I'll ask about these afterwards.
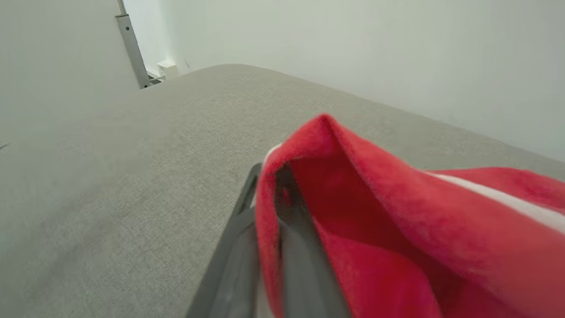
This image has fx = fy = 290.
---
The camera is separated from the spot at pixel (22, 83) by 76.2 cm.
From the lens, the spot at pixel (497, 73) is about 42.3 cm away.
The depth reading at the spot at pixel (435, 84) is 48.8 cm.
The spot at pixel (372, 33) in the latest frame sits 51.6 cm from the camera.
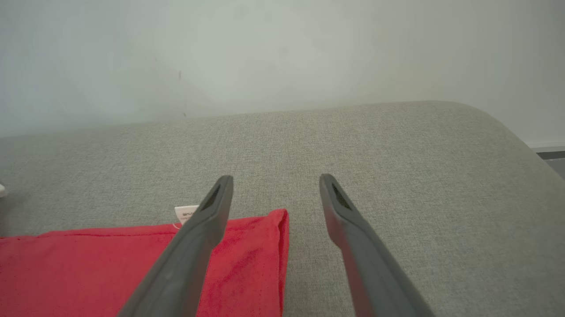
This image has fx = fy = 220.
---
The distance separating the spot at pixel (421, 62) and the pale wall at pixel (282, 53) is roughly 27.1 cm.
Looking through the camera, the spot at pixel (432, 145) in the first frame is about 31.8 cm away.
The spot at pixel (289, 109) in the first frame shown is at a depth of 37.1 cm.
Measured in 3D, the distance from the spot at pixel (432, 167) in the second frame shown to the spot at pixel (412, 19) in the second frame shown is 29.4 cm.
